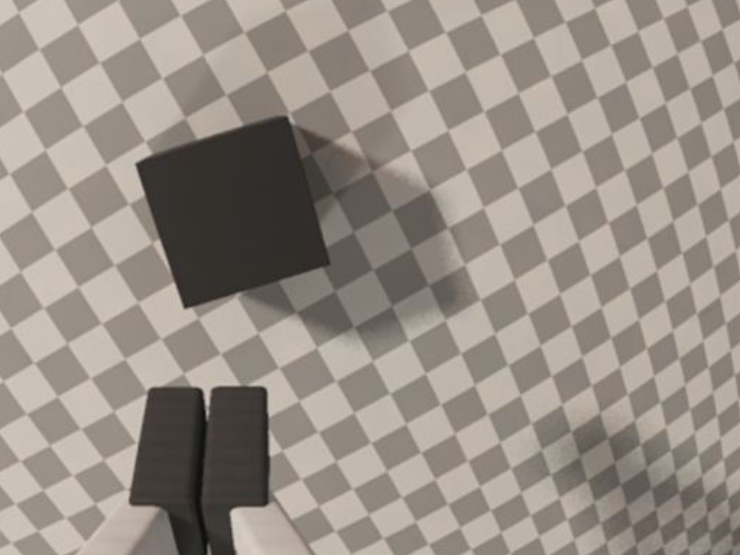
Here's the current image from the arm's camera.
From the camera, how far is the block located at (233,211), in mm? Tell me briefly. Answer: Depth: 139 mm.
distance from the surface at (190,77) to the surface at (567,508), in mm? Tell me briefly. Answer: Roughly 203 mm in a straight line.
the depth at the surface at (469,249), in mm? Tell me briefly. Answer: It's 193 mm away.
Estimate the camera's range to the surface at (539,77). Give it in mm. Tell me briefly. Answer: 185 mm.
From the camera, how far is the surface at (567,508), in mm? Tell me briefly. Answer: About 230 mm from the camera.
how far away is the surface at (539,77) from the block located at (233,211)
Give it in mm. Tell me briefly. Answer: Estimated: 106 mm.
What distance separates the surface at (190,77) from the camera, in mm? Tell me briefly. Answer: 163 mm or so.
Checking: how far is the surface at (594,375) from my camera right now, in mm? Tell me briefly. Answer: Depth: 216 mm.
